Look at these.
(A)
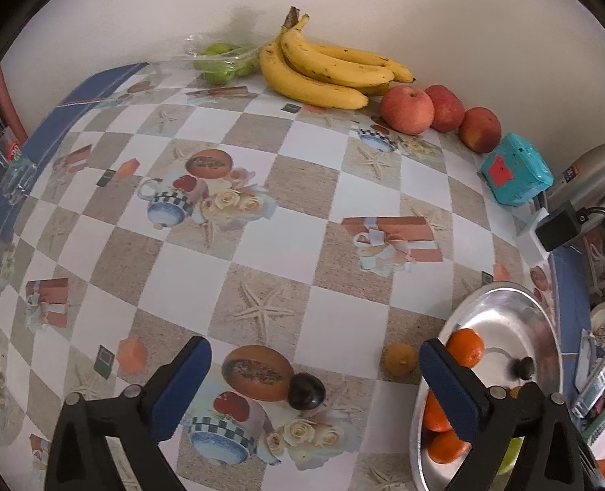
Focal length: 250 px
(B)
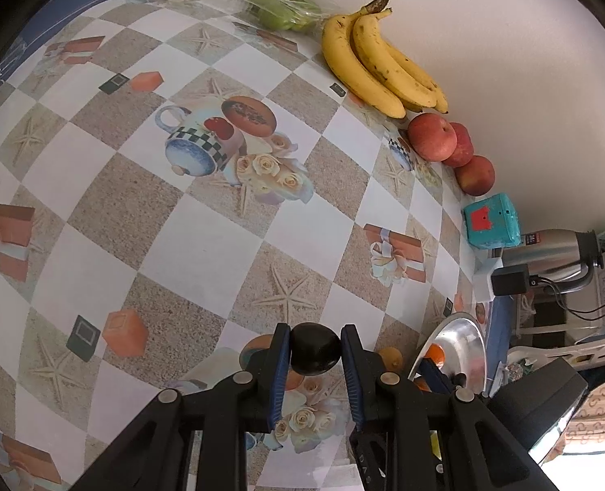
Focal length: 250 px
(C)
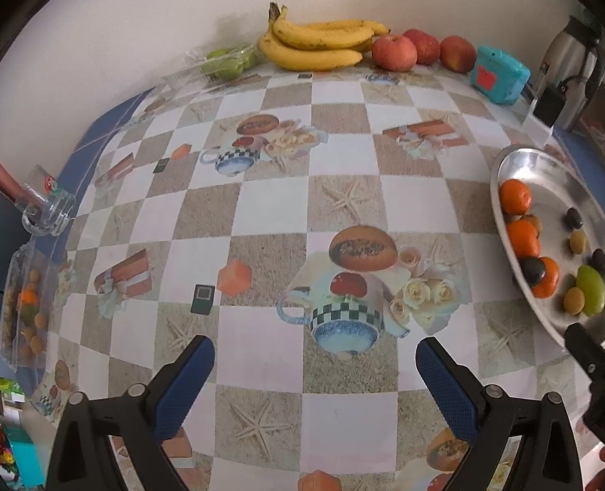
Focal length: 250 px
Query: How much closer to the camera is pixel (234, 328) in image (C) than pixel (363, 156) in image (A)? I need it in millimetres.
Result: 84 mm
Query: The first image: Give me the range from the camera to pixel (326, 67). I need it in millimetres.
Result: around 257 mm
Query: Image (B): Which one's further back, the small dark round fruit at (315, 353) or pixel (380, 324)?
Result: pixel (380, 324)
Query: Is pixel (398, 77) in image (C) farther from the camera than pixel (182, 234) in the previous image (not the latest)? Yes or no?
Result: yes
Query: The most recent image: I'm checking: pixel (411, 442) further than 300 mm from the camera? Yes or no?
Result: no
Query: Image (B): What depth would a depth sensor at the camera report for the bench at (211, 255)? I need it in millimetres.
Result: around 159 mm
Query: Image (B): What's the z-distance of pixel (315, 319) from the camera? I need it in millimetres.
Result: around 187 mm
